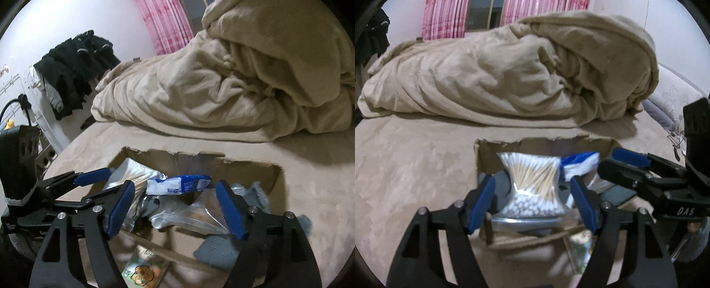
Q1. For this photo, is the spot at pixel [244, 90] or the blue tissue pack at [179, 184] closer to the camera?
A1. The blue tissue pack at [179, 184]

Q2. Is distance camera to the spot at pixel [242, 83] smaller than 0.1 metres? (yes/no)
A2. No

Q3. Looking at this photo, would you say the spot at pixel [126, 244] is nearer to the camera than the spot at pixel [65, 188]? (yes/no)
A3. No

